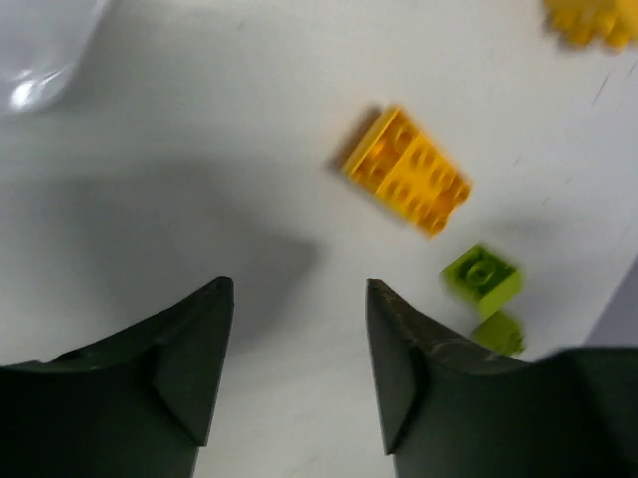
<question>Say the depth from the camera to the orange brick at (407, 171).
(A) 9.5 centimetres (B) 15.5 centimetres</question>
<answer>B</answer>
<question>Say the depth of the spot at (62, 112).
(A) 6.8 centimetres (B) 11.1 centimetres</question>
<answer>B</answer>
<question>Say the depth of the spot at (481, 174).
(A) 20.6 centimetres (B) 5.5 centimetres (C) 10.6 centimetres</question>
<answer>A</answer>
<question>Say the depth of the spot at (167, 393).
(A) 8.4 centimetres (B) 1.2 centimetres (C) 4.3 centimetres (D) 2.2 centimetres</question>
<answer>A</answer>
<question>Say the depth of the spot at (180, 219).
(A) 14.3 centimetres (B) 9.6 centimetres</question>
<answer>A</answer>
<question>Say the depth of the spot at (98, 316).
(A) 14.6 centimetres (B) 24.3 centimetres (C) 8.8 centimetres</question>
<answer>A</answer>
